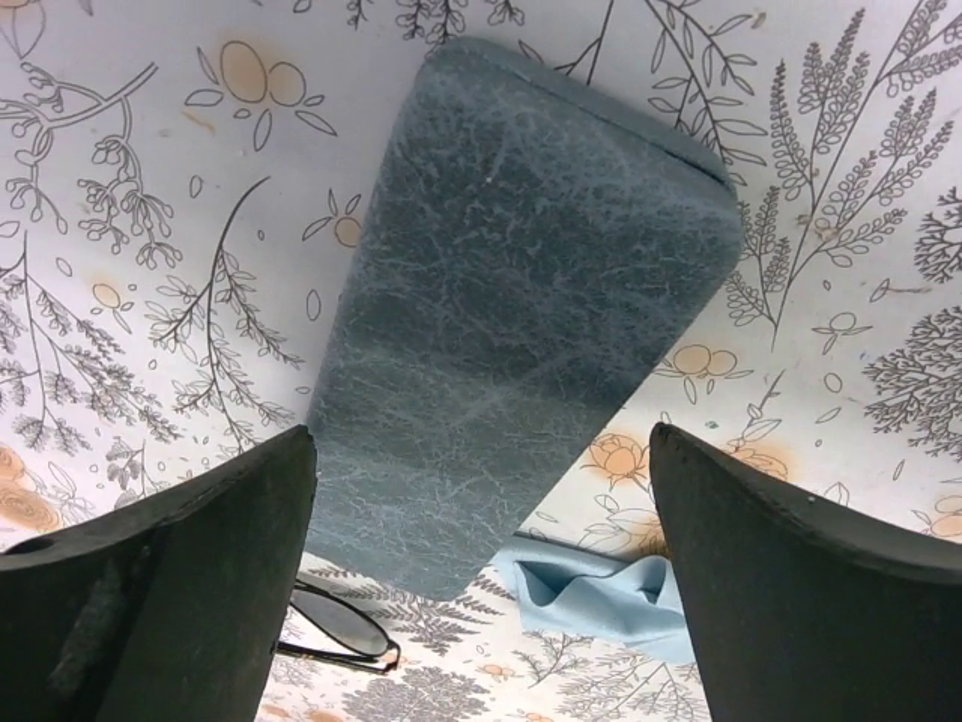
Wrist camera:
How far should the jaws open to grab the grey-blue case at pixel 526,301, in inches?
2.5

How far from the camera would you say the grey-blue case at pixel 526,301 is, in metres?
0.114

